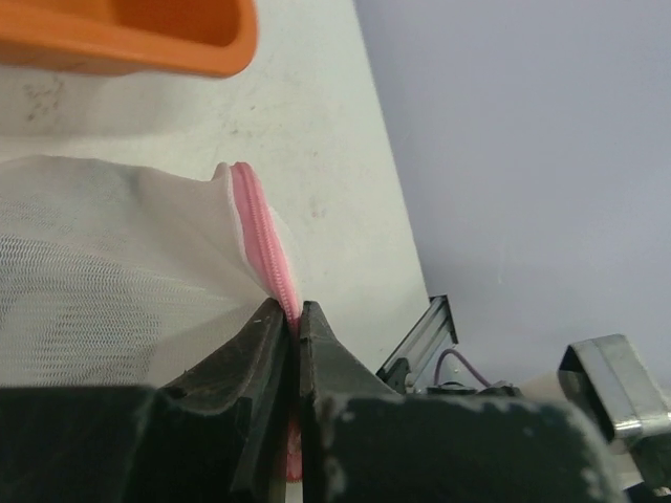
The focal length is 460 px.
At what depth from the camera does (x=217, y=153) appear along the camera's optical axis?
39.1 centimetres

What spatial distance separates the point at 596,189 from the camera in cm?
64.8

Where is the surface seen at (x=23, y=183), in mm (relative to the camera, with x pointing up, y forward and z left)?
(31, 201, 144)

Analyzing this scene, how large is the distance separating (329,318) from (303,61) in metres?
0.299

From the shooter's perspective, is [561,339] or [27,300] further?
[561,339]

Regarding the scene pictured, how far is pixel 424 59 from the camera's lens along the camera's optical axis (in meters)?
0.705

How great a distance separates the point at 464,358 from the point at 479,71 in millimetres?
475

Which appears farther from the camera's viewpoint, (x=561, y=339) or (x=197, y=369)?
(x=561, y=339)

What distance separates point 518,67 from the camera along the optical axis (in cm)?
65.0

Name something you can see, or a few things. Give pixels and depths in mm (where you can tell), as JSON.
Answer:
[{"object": "mesh", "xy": [46, 304]}, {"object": "pink zipper tape", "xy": [264, 236], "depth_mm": 127}]

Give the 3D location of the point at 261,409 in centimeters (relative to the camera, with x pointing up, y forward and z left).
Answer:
(-2.7, 7.7, 1.3)

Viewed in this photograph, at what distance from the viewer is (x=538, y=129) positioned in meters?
0.661

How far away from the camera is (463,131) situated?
0.708 m

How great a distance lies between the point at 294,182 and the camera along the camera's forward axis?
48.2 centimetres

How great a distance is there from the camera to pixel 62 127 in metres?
0.277

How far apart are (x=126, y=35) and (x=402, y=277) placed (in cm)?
52.9

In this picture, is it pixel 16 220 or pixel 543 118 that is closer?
pixel 16 220

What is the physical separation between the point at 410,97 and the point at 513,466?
2.473 ft
